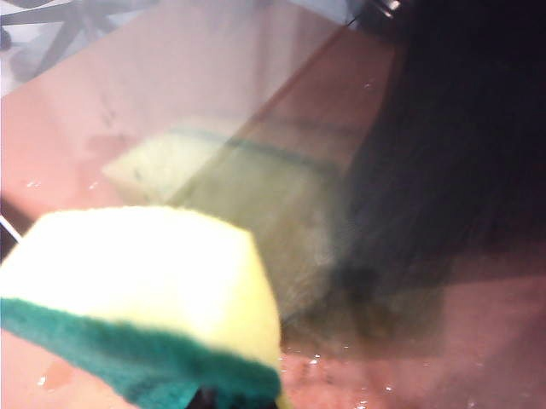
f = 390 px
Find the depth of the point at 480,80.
556 millimeters.
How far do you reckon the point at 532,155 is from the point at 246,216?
346 millimeters.
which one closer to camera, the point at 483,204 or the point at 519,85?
The point at 483,204.
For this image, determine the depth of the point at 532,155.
457 millimeters.
